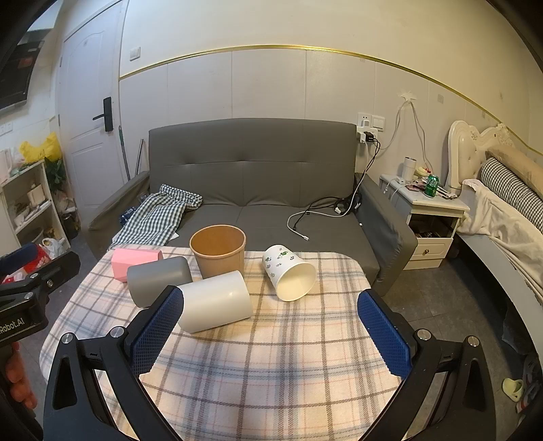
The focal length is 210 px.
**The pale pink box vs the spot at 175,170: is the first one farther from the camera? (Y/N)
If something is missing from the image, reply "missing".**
N

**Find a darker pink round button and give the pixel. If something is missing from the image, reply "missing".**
missing

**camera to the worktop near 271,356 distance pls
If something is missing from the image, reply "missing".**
0.240 m

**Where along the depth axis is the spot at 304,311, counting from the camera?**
0.306 m

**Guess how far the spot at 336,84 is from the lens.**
0.902 m

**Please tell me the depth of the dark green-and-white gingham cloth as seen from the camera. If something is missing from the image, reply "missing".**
0.869 m

